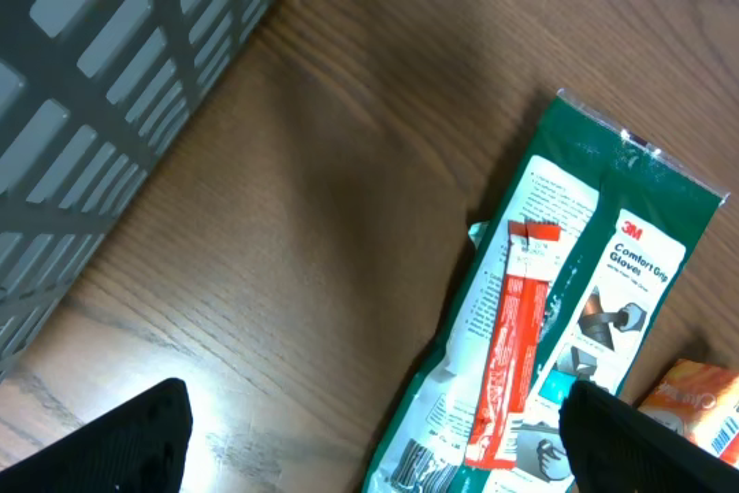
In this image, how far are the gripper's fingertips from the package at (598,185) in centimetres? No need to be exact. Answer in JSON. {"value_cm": 24}
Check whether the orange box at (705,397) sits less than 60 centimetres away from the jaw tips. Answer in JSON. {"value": true}
